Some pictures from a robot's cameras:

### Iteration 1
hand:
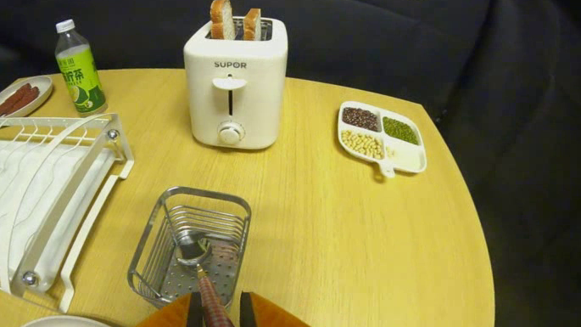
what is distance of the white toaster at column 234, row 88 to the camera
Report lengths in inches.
Approx. 11.1 inches
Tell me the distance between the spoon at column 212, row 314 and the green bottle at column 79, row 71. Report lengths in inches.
Approx. 17.0 inches
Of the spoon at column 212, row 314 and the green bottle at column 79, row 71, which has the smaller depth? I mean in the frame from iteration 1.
The spoon

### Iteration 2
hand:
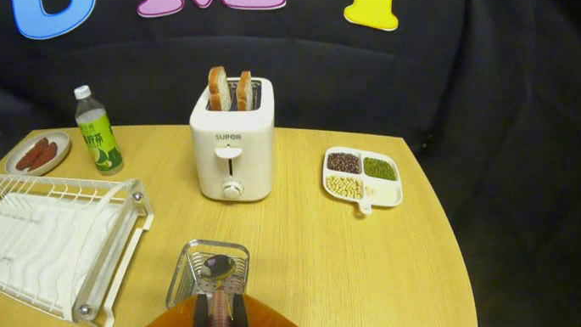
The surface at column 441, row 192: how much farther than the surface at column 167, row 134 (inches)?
Approx. 10.2 inches
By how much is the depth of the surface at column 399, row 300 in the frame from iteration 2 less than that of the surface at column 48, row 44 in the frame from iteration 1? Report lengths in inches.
5.9 inches
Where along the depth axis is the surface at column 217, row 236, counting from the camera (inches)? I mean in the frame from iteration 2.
Approx. 15.0 inches
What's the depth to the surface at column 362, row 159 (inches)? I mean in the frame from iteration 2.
Approx. 21.7 inches
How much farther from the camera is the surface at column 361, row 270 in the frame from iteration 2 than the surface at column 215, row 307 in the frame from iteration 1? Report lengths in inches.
9.3 inches
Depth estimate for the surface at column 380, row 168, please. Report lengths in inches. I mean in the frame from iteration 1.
Approx. 14.8 inches
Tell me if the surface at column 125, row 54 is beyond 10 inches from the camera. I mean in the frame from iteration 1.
Yes
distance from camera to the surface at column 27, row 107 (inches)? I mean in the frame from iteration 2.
Approx. 22.6 inches
